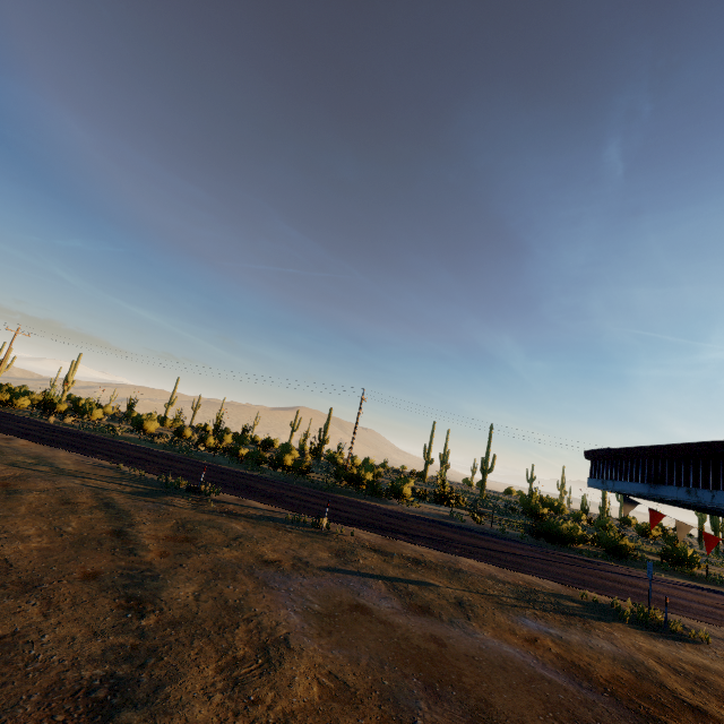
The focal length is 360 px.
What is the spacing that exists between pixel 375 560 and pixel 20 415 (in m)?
36.8

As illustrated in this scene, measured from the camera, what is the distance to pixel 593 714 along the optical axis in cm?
664

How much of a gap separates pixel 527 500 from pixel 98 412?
177ft

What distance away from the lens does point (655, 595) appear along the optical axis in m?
15.8

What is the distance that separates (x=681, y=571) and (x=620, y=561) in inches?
169

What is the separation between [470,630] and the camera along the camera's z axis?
888 cm

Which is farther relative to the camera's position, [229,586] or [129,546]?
[129,546]

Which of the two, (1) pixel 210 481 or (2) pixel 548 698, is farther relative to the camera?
(1) pixel 210 481

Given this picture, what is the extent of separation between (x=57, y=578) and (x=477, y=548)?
16414mm

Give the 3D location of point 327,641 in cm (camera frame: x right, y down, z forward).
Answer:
(-67, 545, 705)

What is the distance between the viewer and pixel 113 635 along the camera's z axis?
5.91m

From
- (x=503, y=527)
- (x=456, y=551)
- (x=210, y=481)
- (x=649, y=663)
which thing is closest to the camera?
(x=649, y=663)

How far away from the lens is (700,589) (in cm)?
1952

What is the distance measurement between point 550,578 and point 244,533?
12.3m

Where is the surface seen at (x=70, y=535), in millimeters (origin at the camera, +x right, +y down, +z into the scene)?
(-7582, 4520, 9422)

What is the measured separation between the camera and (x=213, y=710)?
4.78m

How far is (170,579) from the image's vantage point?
8141 mm

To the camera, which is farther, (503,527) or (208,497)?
(503,527)

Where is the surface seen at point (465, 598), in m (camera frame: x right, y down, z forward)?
(3.08, 7.06, 10.79)

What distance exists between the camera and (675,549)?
82.4ft

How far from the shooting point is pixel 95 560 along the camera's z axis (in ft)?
27.5

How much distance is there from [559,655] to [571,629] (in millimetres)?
2134

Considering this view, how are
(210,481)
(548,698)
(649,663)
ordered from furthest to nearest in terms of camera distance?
1. (210,481)
2. (649,663)
3. (548,698)
